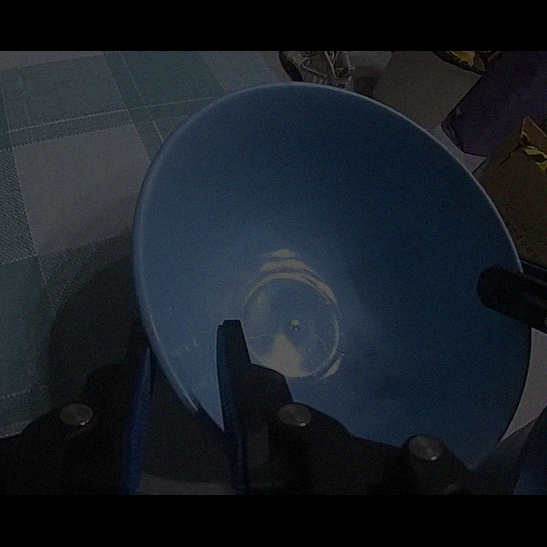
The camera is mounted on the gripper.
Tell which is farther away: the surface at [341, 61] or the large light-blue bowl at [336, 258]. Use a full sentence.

Comparing how far the surface at [341, 61] and the large light-blue bowl at [336, 258] are from the camera, the farther is the surface at [341, 61].

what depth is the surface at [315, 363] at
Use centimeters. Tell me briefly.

The depth of the surface at [315, 363] is 20.3 centimeters.

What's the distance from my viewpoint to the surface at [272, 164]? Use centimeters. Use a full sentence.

In camera coordinates, the surface at [272, 164] has a depth of 18.8 centimeters.

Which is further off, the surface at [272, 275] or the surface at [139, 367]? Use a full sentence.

Looking at the surface at [272, 275] and the surface at [139, 367], the one further back is the surface at [272, 275].

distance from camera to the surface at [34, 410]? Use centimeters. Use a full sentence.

The z-distance from the camera to the surface at [34, 410] is 17.6 centimeters.

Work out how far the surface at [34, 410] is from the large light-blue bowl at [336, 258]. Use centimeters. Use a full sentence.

The estimated distance from the large light-blue bowl at [336, 258] to the surface at [34, 410] is 16.8 centimeters.

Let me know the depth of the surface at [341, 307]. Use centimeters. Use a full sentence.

Relative to the camera, the surface at [341, 307] sits at a depth of 21.7 centimeters.

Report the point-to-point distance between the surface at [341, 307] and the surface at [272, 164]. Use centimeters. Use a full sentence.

Taking depth into account, the surface at [341, 307] and the surface at [272, 164] are 8.0 centimeters apart.

